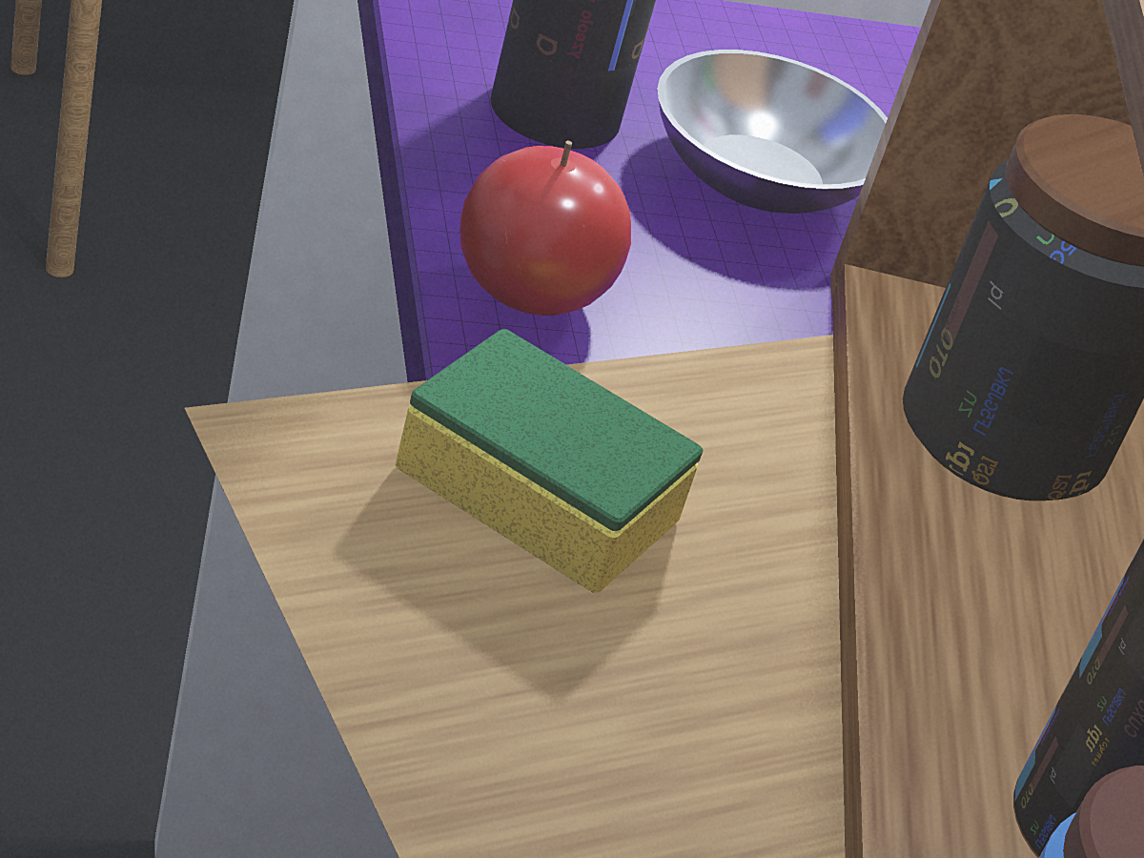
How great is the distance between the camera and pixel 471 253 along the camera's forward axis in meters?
0.85

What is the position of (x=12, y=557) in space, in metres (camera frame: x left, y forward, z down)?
(0.487, 1.931, 0.112)

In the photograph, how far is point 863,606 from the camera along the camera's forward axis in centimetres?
75.7

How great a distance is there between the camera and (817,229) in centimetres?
97.2

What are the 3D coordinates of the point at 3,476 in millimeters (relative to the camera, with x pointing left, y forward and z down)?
(515, 2006, 43)

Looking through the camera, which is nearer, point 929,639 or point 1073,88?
point 929,639

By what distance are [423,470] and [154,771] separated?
3.543 ft

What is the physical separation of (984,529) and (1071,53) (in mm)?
193

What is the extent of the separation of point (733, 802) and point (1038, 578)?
0.16 meters

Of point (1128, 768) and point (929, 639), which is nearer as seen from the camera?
point (1128, 768)

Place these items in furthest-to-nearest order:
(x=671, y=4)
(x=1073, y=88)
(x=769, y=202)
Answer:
1. (x=671, y=4)
2. (x=769, y=202)
3. (x=1073, y=88)

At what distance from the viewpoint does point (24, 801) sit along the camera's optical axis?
173.1 centimetres

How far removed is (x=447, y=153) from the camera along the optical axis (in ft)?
3.12

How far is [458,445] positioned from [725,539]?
0.348 feet

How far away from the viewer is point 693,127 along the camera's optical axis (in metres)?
1.00

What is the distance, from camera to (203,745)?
5.375ft

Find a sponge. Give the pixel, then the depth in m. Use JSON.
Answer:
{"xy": [547, 459], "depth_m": 0.751}

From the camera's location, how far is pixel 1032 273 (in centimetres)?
76.5
